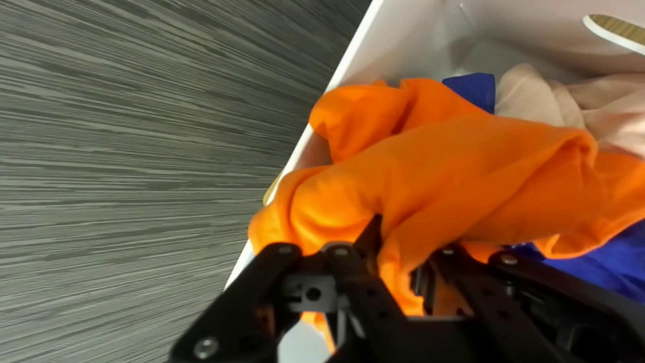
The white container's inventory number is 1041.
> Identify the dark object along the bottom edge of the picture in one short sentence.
It is a black robotic gripper with visible screws.
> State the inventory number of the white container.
1041
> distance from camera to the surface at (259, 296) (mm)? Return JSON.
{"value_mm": 101}
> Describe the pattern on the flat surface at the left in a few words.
Fine grey wood-grain streaks
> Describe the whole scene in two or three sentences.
A black gripper is at a piece of orange cloth that drapes over the edge of a white container. Blue and beige fabrics lie in the container too. To the left is a grey surface with a streaky, wood-like grain.
